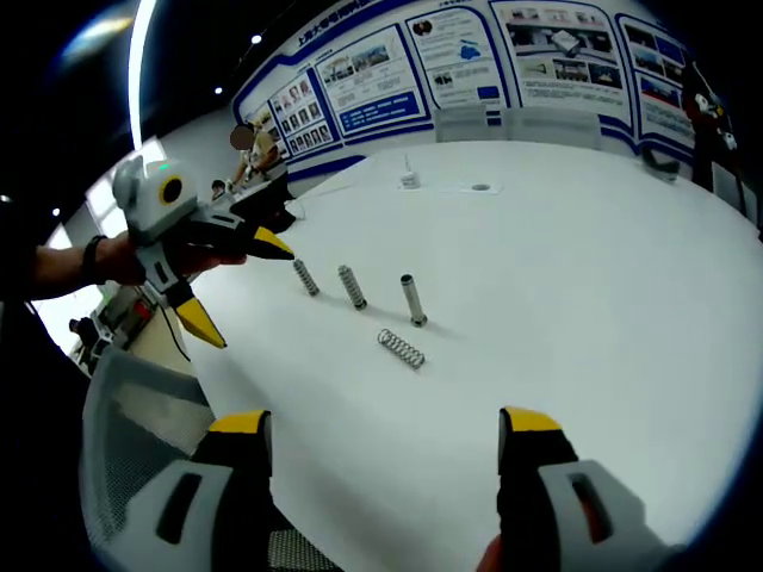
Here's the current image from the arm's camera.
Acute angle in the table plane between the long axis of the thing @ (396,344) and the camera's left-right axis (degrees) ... 50
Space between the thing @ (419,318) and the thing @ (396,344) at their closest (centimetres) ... 2.3
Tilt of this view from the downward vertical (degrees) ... 53
